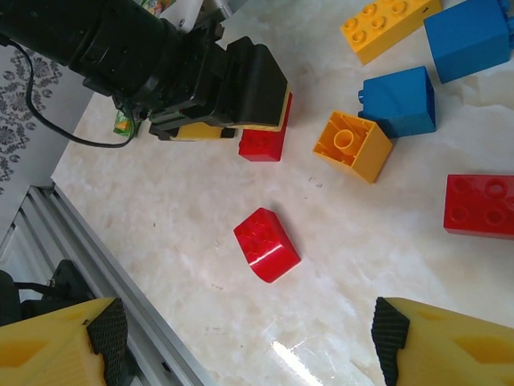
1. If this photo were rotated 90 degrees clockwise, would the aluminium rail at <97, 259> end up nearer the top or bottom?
Top.
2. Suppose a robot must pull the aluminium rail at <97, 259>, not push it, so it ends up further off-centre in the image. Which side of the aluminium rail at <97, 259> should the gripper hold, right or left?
Left.
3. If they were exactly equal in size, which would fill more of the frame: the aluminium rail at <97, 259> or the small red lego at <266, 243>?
The small red lego.
